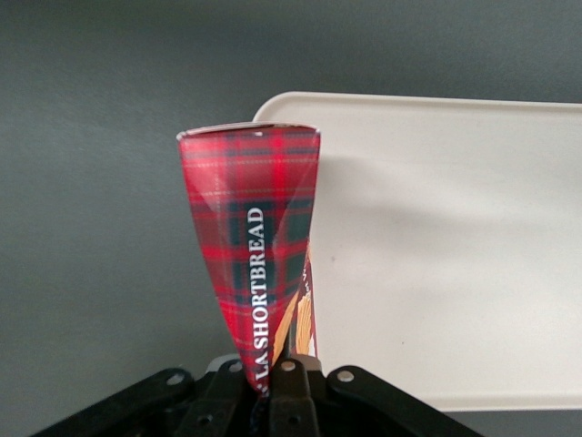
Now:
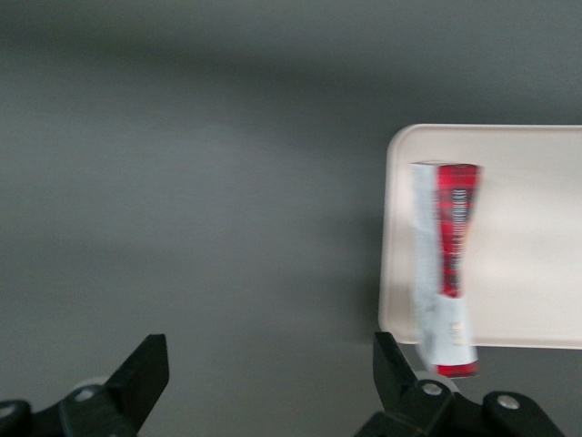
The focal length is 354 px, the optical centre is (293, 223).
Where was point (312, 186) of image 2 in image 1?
[132, 184]
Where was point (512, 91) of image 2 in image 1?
[423, 48]
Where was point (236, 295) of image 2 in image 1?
[25, 351]
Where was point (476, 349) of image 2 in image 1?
hidden
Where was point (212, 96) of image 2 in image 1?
out of view
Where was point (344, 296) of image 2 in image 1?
[191, 347]
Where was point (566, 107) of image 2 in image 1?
[495, 76]
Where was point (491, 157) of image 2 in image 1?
[395, 145]
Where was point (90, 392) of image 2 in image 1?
on the gripper
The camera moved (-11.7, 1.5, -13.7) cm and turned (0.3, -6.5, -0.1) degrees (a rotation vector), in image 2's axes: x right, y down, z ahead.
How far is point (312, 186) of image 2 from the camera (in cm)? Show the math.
Same point in image 1: (132, 184)
Lens distortion: small
With the camera's turn undone = (132, 184) rotated by (-0.3, 6.5, 0.1) degrees = (178, 187)
Disparity in x = 178 - 312 = -134 px
Pixels from centre = 178 - 293 = -115 px
Depth = (focal length * move right - pixels from centre * move ahead) / disparity = (354 * (-11.7) - (-115) * (-13.7)) / (-134) = (-4141.8 - 1575.5) / (-134) = -5717.3 / (-134) = 42.7 cm
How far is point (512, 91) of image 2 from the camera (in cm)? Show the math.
Same point in image 1: (423, 48)
Lens distortion: small
With the camera's turn undone = (423, 48) rotated by (-0.3, 6.5, 0.1) degrees = (471, 42)
Disparity in y = 42 - 91 = -49 px
Pixels from centre = 42 - 223 = -181 px
Depth = (focal length * move down - pixels from centre * move ahead) / disparity = (354 * 1.5 - (-181) * (-13.7)) / (-49) = (531 - 2479.7) / (-49) = -1948.7 / (-49) = 39.8 cm
